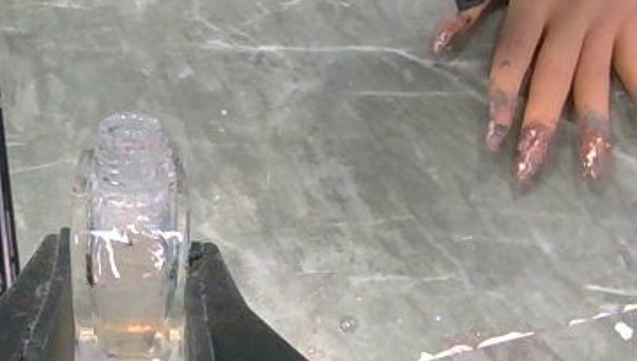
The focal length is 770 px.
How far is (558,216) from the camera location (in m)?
0.384

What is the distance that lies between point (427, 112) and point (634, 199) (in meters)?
0.102

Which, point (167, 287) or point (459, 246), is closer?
point (167, 287)

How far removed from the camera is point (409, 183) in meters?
0.390

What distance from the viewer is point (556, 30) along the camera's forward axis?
41.0 centimetres

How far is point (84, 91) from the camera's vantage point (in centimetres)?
40.8

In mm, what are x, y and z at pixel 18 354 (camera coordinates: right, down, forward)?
(-34, 20, 83)

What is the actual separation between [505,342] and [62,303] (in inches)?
10.84

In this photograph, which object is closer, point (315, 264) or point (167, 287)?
point (167, 287)

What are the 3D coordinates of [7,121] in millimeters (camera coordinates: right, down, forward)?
(-169, -32, 396)

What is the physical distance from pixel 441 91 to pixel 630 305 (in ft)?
0.438

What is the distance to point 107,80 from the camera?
41.2cm

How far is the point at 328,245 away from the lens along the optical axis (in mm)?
370

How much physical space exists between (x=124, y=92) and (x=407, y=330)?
0.626ft

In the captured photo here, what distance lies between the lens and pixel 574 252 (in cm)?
37.6

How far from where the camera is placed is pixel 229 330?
3.77 inches

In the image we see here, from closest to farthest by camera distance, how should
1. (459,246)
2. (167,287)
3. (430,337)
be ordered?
1. (167,287)
2. (430,337)
3. (459,246)

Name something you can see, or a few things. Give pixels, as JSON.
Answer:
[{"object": "small clear bottle", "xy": [130, 236]}]
